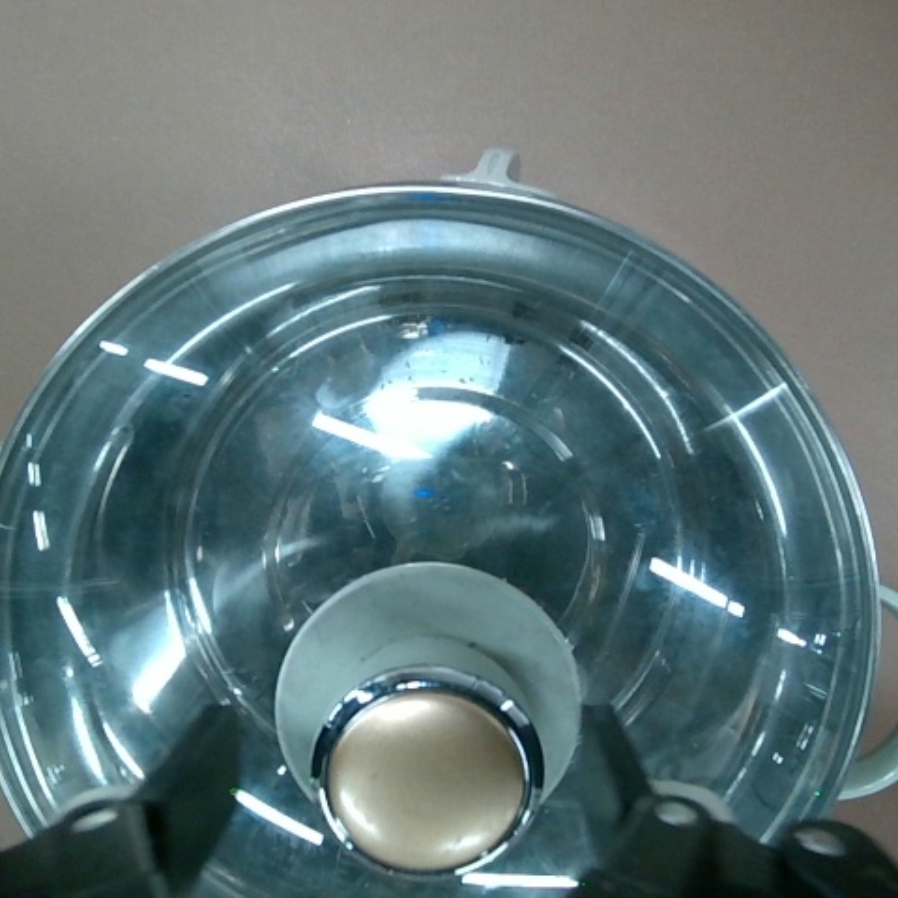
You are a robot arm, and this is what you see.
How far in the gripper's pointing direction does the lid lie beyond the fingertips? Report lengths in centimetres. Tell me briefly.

Still 6.7 cm.

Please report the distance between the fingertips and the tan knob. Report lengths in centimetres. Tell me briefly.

Around 2.7 cm to the tan knob.

